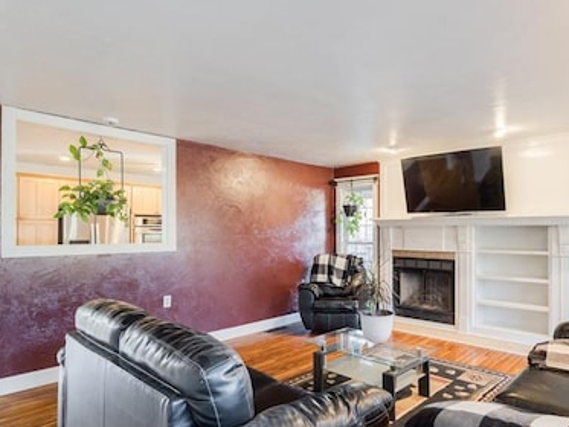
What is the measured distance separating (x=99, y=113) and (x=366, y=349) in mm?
3057

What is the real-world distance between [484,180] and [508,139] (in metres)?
0.52

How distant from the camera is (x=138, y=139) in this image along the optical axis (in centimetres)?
440

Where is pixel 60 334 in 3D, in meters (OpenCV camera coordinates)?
(-1.96, 1.10, 3.80)

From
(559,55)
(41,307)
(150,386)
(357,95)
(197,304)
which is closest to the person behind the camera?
(150,386)

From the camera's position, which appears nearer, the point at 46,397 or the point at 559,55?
the point at 559,55

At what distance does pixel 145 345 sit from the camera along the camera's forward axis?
4.93ft

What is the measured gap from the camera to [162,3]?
6.30ft

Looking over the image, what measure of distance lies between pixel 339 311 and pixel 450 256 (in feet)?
5.00

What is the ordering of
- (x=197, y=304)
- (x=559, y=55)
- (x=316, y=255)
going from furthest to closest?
(x=316, y=255) > (x=197, y=304) > (x=559, y=55)

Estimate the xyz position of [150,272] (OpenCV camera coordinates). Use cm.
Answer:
(-137, 64, 440)

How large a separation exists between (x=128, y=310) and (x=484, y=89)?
267 cm

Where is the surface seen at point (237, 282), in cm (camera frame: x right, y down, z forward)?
(-55, 89, 507)

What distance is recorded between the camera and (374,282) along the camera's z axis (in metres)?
4.52

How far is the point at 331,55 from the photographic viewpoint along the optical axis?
234 centimetres

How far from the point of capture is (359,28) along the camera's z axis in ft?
6.59

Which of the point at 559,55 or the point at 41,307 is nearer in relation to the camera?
the point at 559,55

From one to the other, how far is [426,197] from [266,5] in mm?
3576

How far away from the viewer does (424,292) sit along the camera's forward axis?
497 centimetres

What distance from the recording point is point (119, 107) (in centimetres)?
355

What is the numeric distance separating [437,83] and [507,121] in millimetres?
1296

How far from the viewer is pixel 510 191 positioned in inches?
165

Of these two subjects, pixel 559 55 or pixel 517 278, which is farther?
pixel 517 278
